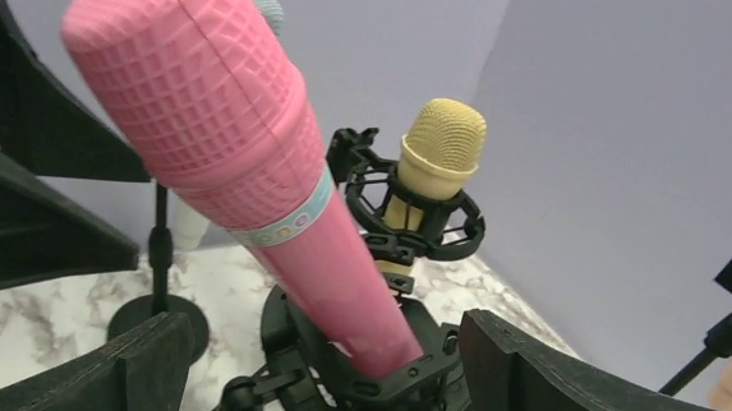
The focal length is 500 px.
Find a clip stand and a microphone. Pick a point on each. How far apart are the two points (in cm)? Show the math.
Clip stand: at (143, 306), depth ≈ 57.2 cm
Microphone: at (171, 45), depth ≈ 9.4 cm
Offset across the image ≈ 21.9 cm
Depth offset = 57.2 − 9.4 = 47.8 cm
Distance = √(offset across the image² + depth offset²) = √(21.9² + 47.8²) = 52.6 cm
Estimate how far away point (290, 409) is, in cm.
20.8
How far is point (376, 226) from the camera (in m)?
0.301
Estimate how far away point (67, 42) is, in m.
0.096
